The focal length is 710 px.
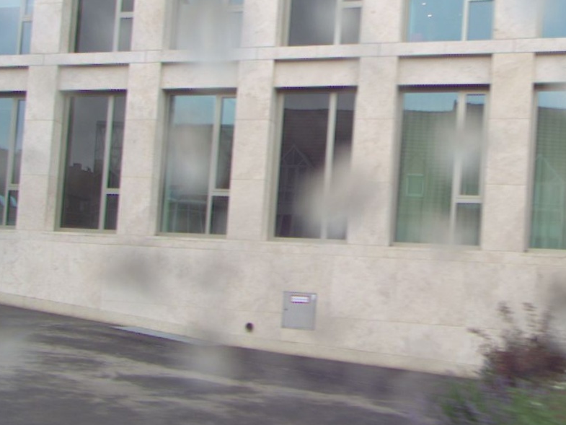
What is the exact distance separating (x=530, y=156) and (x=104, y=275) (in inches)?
381

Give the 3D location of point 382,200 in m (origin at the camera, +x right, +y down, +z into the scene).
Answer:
(2.03, -0.22, 14.42)

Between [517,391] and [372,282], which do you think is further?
[372,282]

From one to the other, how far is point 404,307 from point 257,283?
10.7 ft

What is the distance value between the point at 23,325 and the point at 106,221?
368 cm

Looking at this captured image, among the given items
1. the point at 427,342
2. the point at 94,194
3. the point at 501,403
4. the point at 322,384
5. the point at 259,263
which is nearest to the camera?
the point at 501,403

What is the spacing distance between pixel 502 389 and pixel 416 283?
7968 mm

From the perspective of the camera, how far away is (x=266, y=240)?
1560cm

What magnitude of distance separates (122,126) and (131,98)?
809 mm

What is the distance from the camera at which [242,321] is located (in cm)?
1532

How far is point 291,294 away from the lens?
1489 centimetres

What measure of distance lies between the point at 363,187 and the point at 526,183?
331 cm

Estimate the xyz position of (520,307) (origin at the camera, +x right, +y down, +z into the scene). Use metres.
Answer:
(4.53, 1.70, 13.01)

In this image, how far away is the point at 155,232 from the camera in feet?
54.7

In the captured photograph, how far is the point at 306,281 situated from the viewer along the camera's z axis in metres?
14.8

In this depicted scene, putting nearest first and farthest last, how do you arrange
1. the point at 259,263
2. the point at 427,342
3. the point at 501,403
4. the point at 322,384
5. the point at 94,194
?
the point at 501,403
the point at 322,384
the point at 427,342
the point at 259,263
the point at 94,194

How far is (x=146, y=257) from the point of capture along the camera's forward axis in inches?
647

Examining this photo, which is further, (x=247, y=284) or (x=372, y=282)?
(x=247, y=284)

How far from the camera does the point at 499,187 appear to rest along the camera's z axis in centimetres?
1354

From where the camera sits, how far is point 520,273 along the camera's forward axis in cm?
1312

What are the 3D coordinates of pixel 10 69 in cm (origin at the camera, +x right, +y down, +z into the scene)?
(-640, -320, 1876)

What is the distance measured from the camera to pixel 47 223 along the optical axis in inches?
697

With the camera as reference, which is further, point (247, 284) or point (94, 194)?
point (94, 194)
